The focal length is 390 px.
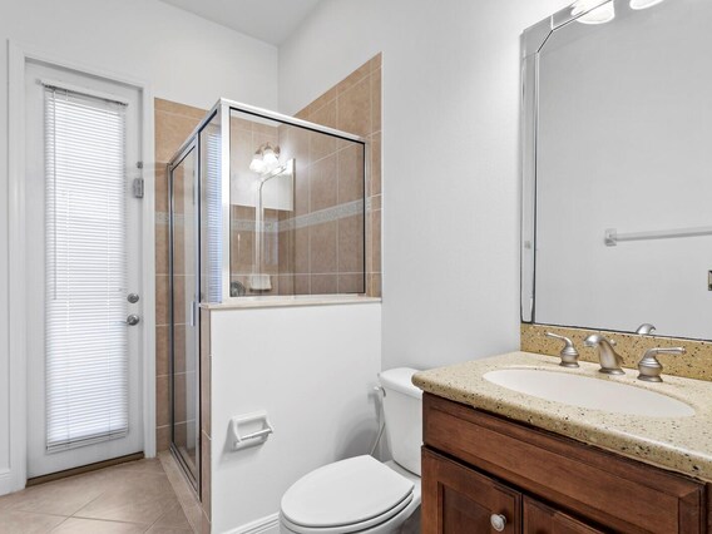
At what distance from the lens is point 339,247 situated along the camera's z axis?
2.17 m

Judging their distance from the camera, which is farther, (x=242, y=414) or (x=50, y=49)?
(x=50, y=49)

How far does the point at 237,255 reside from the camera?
1.78 metres

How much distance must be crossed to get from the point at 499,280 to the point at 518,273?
8 cm

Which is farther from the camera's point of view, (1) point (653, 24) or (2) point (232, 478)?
(2) point (232, 478)

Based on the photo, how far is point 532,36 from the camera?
1323 mm

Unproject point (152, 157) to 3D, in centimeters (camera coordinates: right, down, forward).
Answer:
(-129, -70, 249)

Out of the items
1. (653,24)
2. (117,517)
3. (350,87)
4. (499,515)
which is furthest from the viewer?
(350,87)

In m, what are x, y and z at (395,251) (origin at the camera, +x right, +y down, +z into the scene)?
(0.20, -0.08, 1.94)

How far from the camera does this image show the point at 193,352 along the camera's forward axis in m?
1.87

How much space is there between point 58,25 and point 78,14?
135 mm

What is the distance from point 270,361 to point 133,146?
1735mm

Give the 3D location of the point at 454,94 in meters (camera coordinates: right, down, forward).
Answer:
(0.42, -0.73, 1.62)

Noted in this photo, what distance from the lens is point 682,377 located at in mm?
987

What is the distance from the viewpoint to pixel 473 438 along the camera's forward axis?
34.6 inches

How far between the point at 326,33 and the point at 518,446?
256 cm

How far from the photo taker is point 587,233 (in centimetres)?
121

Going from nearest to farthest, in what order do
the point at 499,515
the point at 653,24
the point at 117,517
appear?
the point at 499,515, the point at 653,24, the point at 117,517

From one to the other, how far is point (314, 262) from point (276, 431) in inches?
34.9

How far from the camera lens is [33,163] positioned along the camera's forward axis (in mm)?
2187

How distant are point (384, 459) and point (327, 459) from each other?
313 mm

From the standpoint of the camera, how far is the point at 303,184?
7.01 ft
